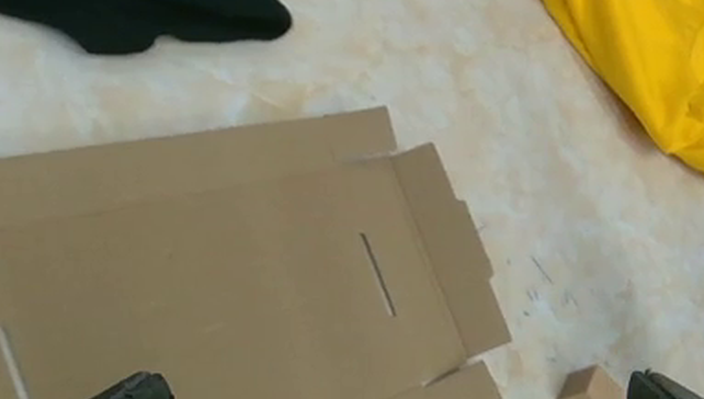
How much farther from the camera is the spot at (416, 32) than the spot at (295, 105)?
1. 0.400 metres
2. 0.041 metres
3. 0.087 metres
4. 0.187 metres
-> 3. 0.087 metres
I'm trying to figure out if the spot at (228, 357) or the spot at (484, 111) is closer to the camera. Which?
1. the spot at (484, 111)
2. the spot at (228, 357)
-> 2. the spot at (228, 357)
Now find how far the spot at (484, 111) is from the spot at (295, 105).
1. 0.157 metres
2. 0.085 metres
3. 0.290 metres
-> 1. 0.157 metres
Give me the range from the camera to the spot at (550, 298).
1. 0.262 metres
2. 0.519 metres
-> 2. 0.519 metres
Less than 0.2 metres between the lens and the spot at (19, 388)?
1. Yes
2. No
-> 2. No
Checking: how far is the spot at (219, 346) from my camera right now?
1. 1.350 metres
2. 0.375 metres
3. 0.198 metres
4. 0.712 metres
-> 2. 0.375 metres
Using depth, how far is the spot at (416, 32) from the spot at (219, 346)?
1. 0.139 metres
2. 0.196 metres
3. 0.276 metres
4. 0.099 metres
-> 3. 0.276 metres
